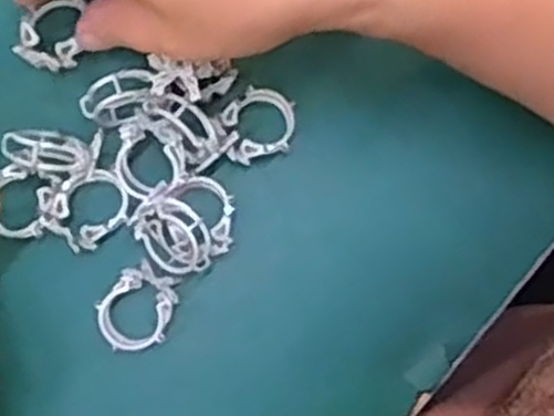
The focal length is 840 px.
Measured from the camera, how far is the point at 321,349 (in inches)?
12.48

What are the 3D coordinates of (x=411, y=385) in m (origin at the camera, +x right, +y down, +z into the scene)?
(0.051, 0.067, 0.314)

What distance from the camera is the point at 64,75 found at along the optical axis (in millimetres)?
325

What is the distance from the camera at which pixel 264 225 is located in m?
0.321

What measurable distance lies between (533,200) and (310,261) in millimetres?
90

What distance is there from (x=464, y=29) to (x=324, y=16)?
44 mm

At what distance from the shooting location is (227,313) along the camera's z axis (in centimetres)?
31.8

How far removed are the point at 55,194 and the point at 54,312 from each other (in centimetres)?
4.3

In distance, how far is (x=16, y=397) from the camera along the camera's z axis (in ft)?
1.007

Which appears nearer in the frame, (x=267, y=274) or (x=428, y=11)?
(x=428, y=11)

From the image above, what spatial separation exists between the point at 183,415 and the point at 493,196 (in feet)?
0.476

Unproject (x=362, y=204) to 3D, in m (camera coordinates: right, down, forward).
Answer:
(0.033, -0.001, 0.326)

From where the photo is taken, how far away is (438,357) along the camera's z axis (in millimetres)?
315

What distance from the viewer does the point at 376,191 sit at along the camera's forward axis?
12.87 inches

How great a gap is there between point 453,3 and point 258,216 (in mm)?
111

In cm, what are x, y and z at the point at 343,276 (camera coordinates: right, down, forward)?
(2.5, 2.6, 32.1)

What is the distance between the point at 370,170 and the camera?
0.328m

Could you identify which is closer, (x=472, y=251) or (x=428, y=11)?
(x=428, y=11)

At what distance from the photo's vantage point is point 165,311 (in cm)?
30.4

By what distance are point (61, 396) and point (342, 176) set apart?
0.133 meters

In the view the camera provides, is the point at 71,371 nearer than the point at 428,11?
No
